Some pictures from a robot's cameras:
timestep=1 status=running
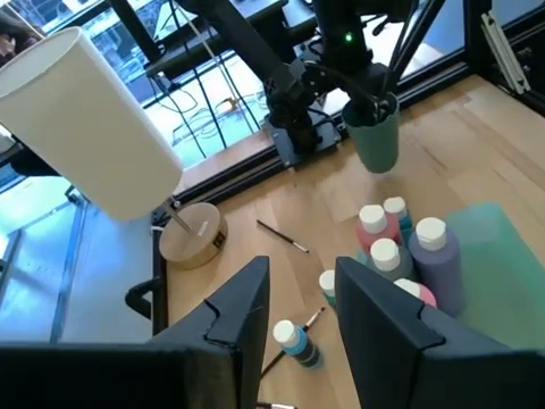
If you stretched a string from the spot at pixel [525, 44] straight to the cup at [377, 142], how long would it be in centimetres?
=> Approx. 40.4 cm
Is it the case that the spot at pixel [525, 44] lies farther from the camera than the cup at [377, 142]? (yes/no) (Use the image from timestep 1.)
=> Yes
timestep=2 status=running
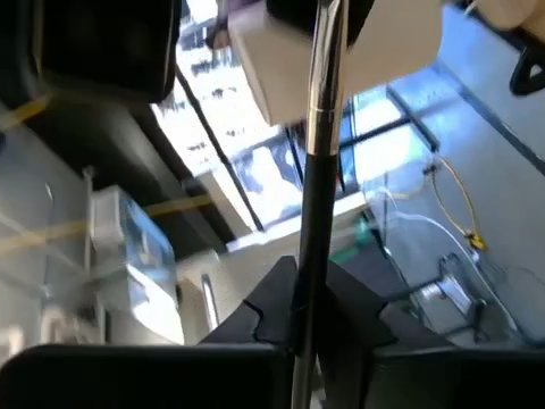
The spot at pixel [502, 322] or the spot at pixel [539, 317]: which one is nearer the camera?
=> The spot at pixel [539, 317]
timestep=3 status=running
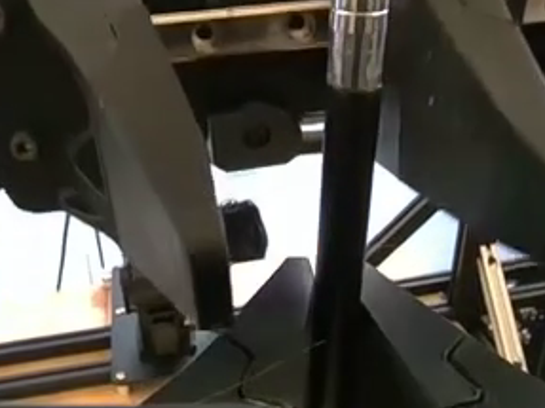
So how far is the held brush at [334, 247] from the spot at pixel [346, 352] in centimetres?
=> Approx. 1.6 cm
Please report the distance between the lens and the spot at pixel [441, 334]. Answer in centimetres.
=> Approx. 7.5 cm
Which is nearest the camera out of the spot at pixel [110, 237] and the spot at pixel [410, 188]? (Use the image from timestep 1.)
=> The spot at pixel [410, 188]
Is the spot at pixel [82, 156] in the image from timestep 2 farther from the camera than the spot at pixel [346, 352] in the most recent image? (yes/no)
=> Yes
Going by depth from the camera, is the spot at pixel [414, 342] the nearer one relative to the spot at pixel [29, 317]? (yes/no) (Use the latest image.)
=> Yes
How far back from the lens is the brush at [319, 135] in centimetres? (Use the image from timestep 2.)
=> Approx. 7.7 cm
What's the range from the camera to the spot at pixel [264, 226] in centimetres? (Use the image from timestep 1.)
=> Approx. 69.3 cm
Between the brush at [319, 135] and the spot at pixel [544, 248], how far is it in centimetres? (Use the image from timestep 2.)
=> Approx. 246.0 cm
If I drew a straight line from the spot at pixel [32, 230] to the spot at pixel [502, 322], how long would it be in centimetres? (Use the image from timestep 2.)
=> Approx. 368.8 cm
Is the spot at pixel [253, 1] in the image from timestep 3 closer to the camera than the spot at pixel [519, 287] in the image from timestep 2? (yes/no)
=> Yes
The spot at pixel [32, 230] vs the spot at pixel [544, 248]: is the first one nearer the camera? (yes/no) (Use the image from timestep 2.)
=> No
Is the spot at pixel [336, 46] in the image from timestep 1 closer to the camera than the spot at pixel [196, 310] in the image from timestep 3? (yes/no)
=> No
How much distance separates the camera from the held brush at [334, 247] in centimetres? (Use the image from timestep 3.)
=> Approx. 8.3 cm
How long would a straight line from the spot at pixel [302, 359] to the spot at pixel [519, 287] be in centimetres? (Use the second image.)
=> Approx. 287.1 cm
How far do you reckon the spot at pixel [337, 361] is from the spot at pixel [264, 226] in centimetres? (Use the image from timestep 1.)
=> Approx. 28.5 cm
